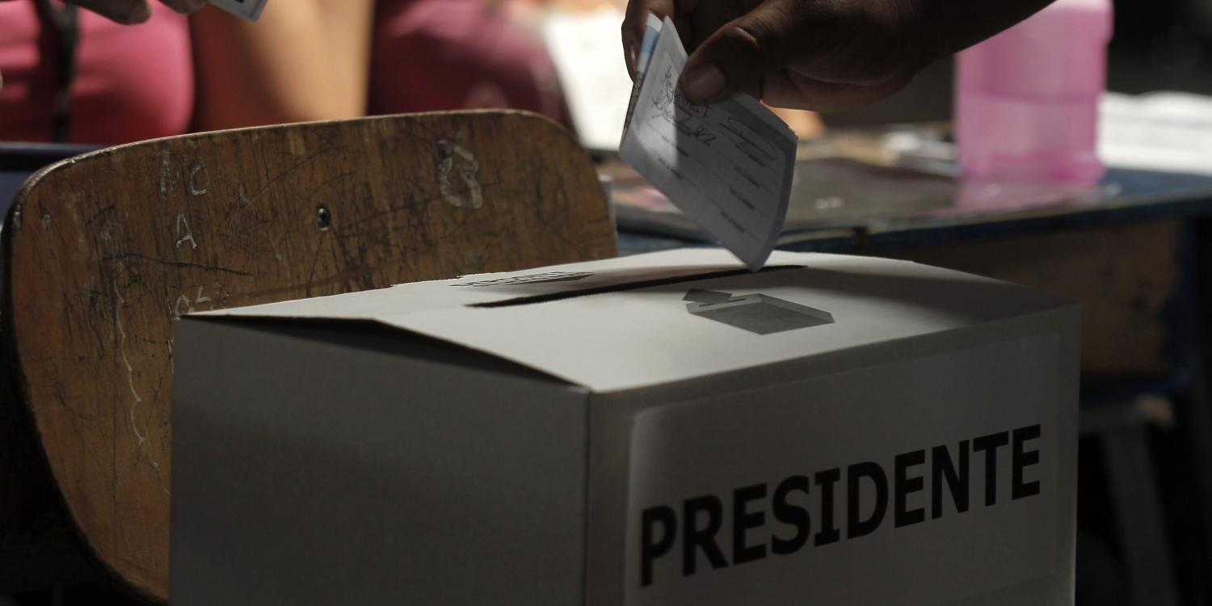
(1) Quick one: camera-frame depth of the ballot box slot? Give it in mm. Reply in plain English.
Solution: 1157 mm.
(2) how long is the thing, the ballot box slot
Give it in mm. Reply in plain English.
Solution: It comes to about 180 mm.
